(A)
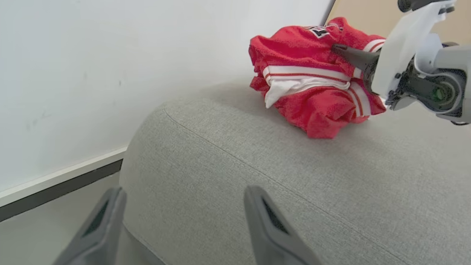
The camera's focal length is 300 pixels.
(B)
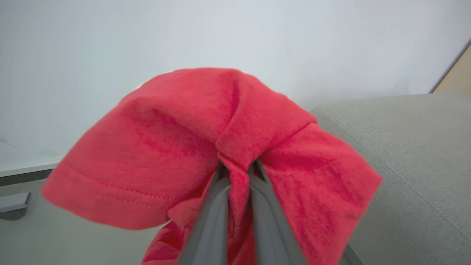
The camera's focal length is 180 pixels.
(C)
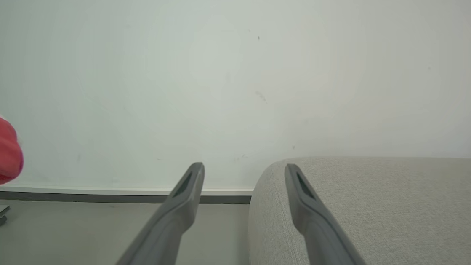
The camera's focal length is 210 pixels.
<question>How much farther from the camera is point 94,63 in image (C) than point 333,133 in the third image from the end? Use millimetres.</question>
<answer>193 millimetres.</answer>
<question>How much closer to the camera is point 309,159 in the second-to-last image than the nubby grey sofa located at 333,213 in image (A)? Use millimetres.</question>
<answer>249 millimetres.</answer>
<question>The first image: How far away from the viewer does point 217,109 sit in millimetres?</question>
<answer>449 millimetres.</answer>
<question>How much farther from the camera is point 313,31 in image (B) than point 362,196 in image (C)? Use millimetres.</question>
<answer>315 millimetres.</answer>
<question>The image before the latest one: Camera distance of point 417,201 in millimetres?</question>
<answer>342 millimetres.</answer>
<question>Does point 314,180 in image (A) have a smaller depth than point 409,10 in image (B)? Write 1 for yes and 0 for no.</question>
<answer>1</answer>
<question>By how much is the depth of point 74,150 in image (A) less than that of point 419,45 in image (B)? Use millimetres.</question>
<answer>274 millimetres.</answer>
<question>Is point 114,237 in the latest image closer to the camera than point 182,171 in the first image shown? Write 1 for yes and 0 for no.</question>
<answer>0</answer>
